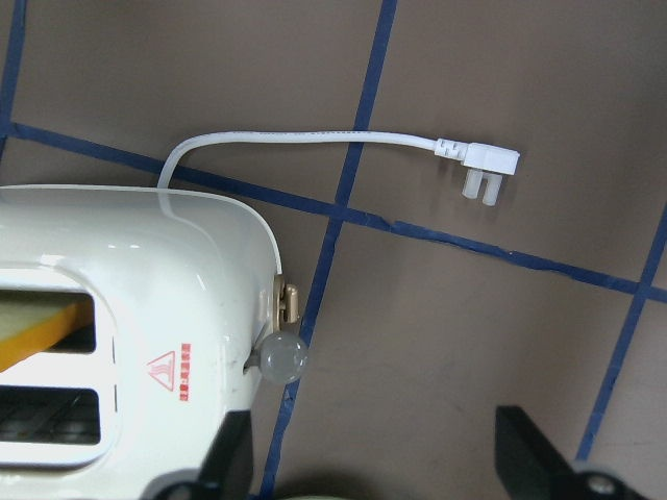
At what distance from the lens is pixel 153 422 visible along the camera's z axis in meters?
0.20

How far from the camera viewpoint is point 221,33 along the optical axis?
327 millimetres

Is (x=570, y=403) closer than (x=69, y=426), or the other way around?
(x=69, y=426)

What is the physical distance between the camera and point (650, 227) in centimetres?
35.3

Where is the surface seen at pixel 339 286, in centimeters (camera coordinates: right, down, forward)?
(0.0, 3.0, 35.6)

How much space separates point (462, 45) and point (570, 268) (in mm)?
179

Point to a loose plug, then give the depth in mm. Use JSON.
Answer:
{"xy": [484, 167], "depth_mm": 318}

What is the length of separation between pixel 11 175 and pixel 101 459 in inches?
9.35

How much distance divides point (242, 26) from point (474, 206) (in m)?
0.20

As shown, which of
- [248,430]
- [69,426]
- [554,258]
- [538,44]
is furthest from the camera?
[554,258]

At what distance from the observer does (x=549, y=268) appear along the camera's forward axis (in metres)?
0.36

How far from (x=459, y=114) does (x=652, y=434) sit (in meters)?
0.30

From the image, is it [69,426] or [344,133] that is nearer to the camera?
[69,426]

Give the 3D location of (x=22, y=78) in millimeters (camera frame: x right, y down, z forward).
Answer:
(-219, -116, 329)

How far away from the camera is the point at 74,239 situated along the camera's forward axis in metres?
0.19

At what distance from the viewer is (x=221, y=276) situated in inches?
8.01

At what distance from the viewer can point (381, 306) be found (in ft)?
1.18

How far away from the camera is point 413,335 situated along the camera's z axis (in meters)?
0.36
